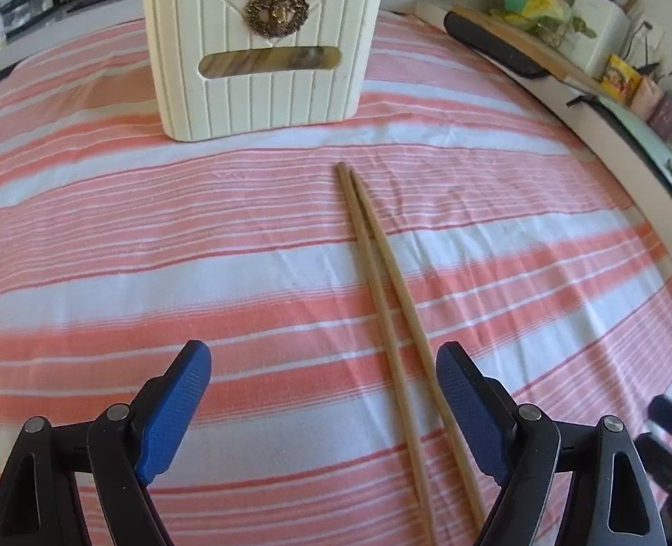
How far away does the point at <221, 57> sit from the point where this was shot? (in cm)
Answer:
16.2 cm
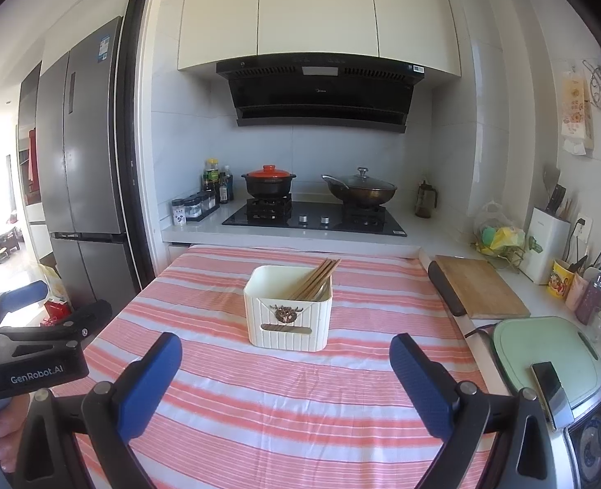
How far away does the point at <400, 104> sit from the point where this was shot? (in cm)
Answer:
103.5 cm
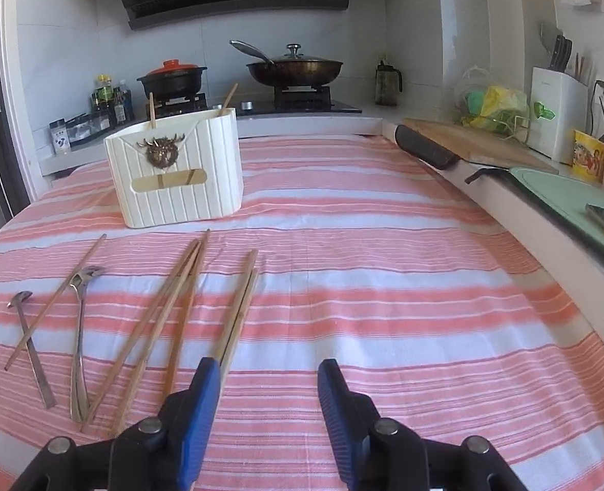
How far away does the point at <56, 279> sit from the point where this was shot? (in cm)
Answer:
27.5 cm
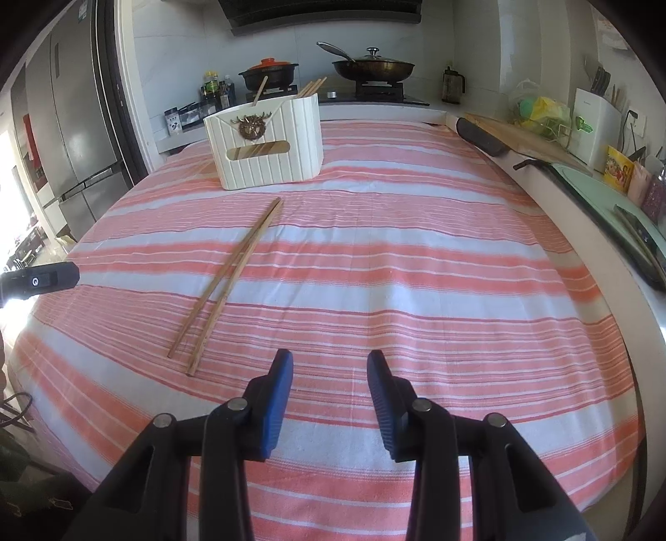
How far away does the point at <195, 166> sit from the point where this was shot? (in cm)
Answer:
48.8 cm
